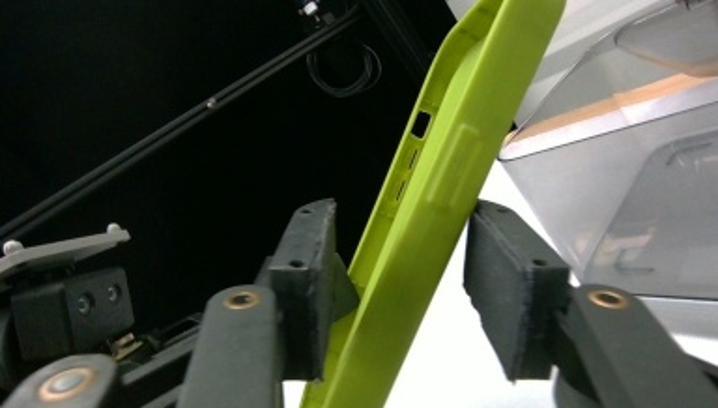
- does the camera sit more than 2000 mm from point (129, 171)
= No.
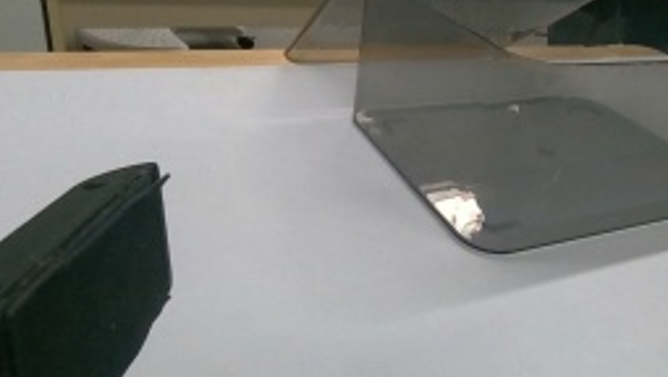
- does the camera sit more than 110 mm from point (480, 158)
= Yes.
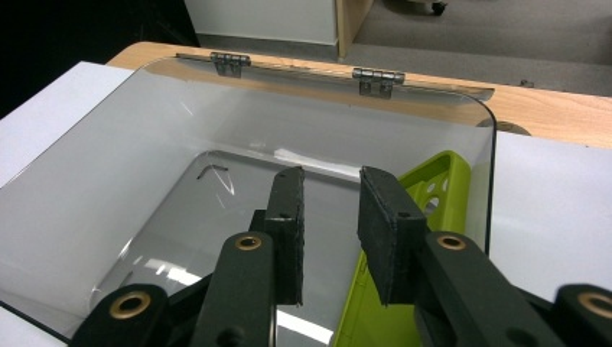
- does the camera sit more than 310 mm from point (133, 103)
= No.
